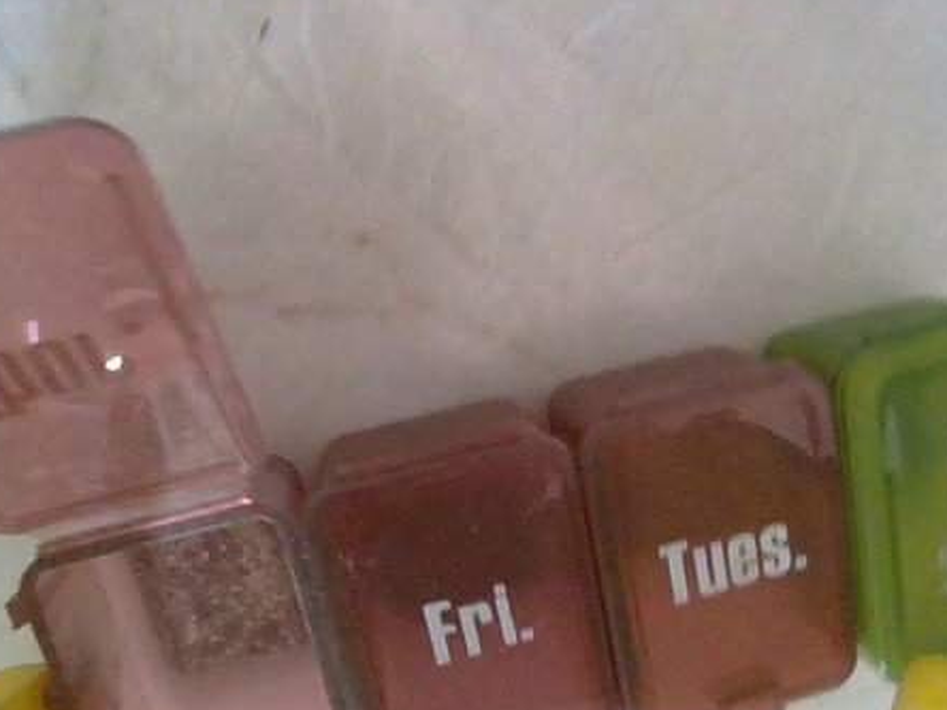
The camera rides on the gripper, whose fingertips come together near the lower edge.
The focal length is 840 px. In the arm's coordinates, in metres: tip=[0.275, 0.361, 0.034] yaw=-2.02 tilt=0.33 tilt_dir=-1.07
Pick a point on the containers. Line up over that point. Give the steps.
Containers: pixel (506, 602)
Spot straight below the gripper: (485, 707)
Offset right in the image: about 0.001 m
Offset up in the image: about 0.014 m
Image right, in the arm's axes = (cos(yaw), sin(yaw)) = (cos(-2.02), sin(-2.02)) = (-0.434, -0.901)
Image up, in the arm's axes = (-sin(yaw), cos(yaw)) = (0.901, -0.434)
Move = offset right * image right + offset up * image up = 0.001 * (-0.434, -0.901) + 0.014 * (0.901, -0.434) = (0.012, -0.007) m
Target = tip + move = (0.275, 0.361) + (0.012, -0.007) = (0.287, 0.354) m
Distance to move = sqrt(0.012^2 + (-0.007)^2) = 0.014 m
Lined up before moving (within 0.02 m)? 0.014 < 0.02, so yes
